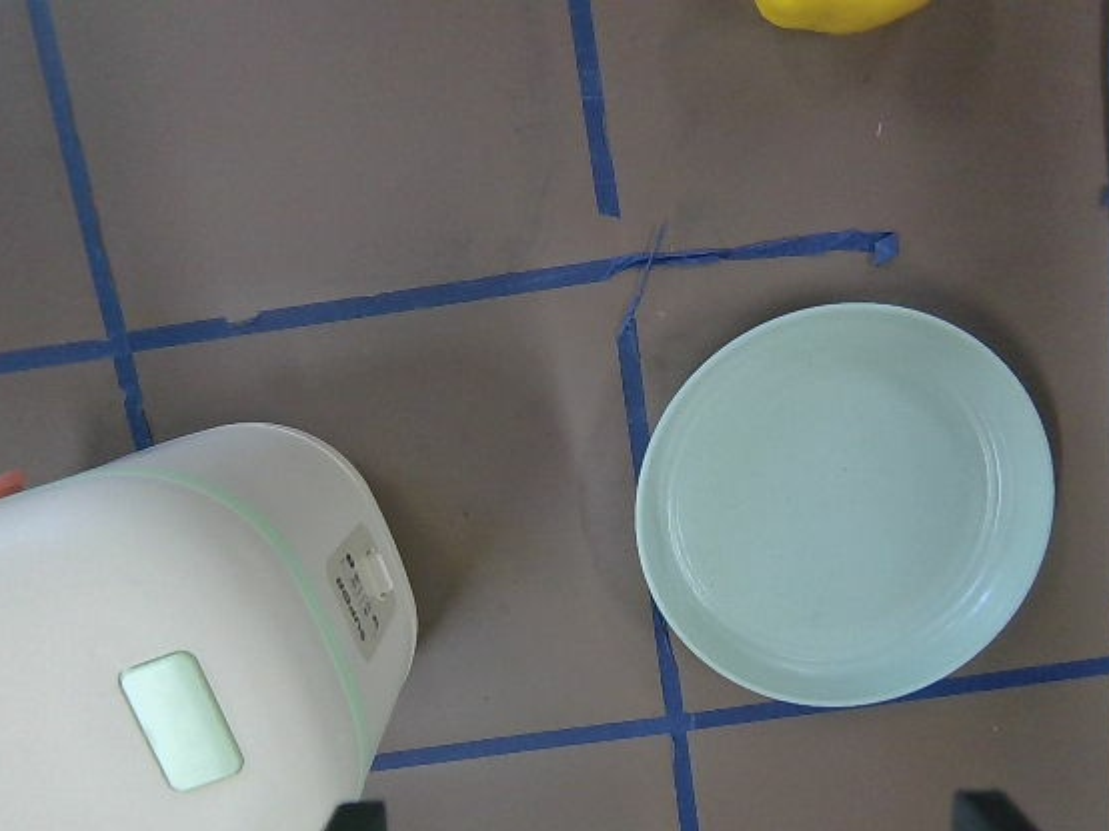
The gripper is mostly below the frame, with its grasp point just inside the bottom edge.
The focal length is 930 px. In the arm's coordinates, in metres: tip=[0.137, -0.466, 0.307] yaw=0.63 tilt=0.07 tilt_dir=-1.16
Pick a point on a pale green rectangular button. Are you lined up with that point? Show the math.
Pale green rectangular button: at (171, 695)
Spot straight below the gripper: (631, 504)
Offset right in the picture ≈ -0.149 m
Offset up in the picture ≈ -0.028 m
Picture right, in the arm's axes = (cos(yaw), sin(yaw)) = (cos(0.63), sin(0.63)) = (0.808, 0.589)
Picture up, in the arm's axes = (-sin(yaw), cos(yaw)) = (-0.589, 0.808)
Move = offset right * picture right + offset up * picture up = -0.149 * (0.808, 0.589) + (-0.028) * (-0.589, 0.808) = (-0.104, -0.110) m
Goal = tip + move = (0.137, -0.466) + (-0.104, -0.110) = (0.033, -0.576) m
Distance to move = sqrt((-0.104)^2 + (-0.110)^2) = 0.151 m
Lined up (within 0.02 m)? 0.151 >= 0.02, so no
